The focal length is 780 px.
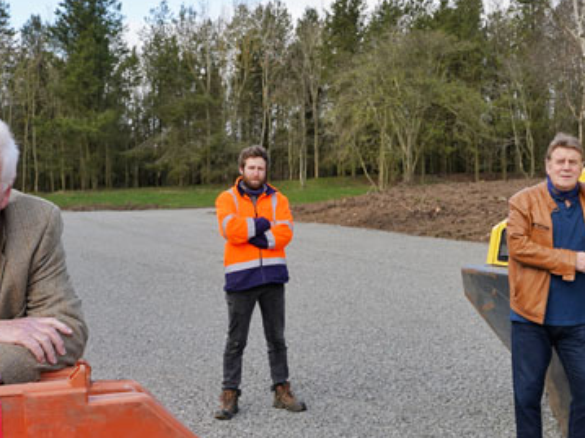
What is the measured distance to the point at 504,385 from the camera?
17.8ft

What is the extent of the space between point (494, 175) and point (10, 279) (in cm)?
5180

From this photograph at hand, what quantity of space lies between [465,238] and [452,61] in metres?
29.6

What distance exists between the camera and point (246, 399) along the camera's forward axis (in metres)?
5.29

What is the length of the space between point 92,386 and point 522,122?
44.7 m

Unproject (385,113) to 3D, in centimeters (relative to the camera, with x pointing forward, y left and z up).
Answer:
(3449, -414, 472)

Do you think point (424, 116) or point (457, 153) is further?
point (457, 153)

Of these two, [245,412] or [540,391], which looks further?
[245,412]

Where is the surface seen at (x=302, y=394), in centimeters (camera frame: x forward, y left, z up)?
(539, -7, -121)

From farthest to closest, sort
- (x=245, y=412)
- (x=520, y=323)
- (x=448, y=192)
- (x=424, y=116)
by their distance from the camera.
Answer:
(x=424, y=116) > (x=448, y=192) > (x=245, y=412) > (x=520, y=323)

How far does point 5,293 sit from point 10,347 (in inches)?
7.4

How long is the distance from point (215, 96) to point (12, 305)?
4827 cm

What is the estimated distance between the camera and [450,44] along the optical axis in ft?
117

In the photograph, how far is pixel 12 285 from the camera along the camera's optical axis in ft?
7.16

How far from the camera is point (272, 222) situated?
5268 mm

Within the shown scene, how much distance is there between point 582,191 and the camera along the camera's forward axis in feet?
12.1

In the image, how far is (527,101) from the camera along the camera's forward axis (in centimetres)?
4407

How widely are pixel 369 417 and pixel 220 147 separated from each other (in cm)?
4464

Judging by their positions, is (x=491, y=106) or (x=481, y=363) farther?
(x=491, y=106)

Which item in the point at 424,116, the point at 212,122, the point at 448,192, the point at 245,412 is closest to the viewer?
the point at 245,412

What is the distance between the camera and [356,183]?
48355 millimetres

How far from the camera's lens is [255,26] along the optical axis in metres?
48.0

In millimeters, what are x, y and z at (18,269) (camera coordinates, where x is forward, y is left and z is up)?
(2181, 759, -139)
